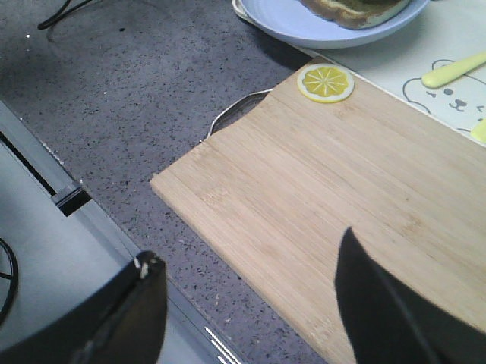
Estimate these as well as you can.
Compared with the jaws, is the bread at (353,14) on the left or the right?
Right

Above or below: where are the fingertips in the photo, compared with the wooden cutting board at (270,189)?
Below

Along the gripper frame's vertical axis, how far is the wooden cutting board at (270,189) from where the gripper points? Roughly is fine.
Down: 6 cm

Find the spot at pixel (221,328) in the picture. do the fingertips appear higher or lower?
Higher

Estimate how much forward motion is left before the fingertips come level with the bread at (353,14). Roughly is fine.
36 cm

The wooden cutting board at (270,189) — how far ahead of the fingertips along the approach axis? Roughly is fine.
20 cm

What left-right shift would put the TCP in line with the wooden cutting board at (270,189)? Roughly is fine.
Right: 2 cm

